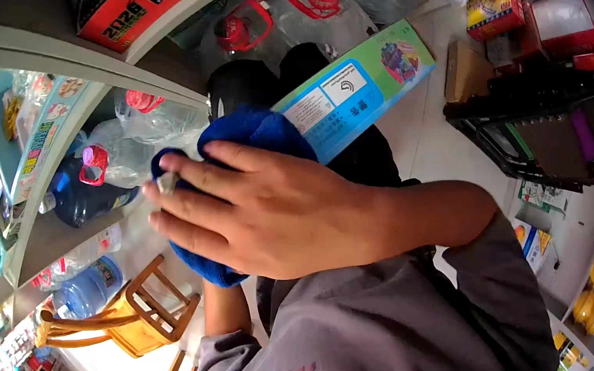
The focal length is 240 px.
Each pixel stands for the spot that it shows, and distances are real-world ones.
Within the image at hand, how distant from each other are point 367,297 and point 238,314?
23.6cm

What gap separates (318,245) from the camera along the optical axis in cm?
16.0

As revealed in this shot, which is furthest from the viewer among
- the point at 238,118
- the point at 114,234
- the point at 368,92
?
the point at 114,234

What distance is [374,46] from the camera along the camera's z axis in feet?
0.67

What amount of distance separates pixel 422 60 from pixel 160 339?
115.6 cm

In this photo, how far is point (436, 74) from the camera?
34.89 inches

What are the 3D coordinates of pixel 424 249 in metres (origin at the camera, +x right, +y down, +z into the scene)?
(0.213, 0.104, 0.346)

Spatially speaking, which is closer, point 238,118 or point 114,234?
point 238,118

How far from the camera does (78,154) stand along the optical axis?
45.9 cm

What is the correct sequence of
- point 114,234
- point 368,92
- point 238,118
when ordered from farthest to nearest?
point 114,234
point 368,92
point 238,118

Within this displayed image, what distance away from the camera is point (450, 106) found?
86.0cm

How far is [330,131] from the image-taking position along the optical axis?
8.13 inches

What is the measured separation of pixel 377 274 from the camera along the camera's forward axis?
0.31m

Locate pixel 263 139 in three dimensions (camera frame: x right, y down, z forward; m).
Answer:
(-0.025, -0.034, 0.174)

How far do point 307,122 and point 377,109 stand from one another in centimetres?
7.2

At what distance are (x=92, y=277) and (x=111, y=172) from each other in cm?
72.6

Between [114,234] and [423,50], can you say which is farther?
[114,234]

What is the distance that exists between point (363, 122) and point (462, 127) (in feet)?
3.14

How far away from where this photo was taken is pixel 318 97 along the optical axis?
0.20 meters

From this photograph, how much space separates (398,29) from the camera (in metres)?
0.21

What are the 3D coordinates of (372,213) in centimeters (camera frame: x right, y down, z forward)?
(5.4, 2.0, 16.6)

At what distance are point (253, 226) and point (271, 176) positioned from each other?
0.04 metres
